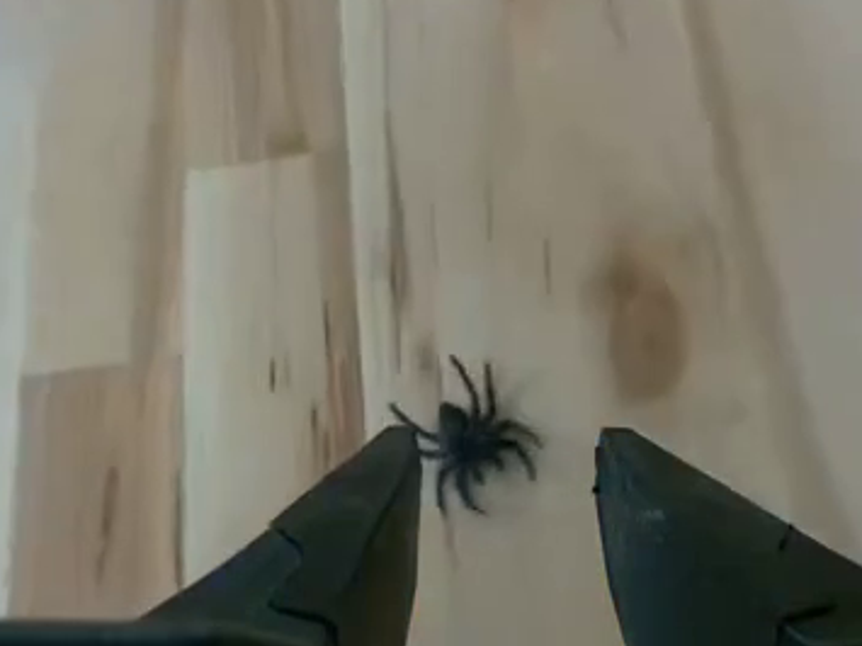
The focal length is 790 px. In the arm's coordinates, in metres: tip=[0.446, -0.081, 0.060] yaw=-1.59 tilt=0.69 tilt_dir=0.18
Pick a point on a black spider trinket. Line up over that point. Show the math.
Black spider trinket: at (464, 435)
Going straight down, the gripper lands at: (542, 515)
Error right in the picture ~ -0.016 m
Error up in the picture ~ 0.017 m
Picture right, in the arm's axes = (cos(yaw), sin(yaw)) = (cos(-1.59), sin(-1.59)) = (-0.019, -1.000)
Picture up, in the arm's axes = (-sin(yaw), cos(yaw)) = (1.000, -0.019)
Move = error right * picture right + error up * picture up = -0.016 * (-0.019, -1.000) + 0.017 * (1.000, -0.019) = (0.017, 0.016) m
Target = tip + move = (0.446, -0.081) + (0.017, 0.016) = (0.463, -0.065) m
Distance to move = sqrt(0.017**2 + 0.016**2) = 0.023 m
Lined up to begin with (within 0.02 m)? 0.023 >= 0.02, so no
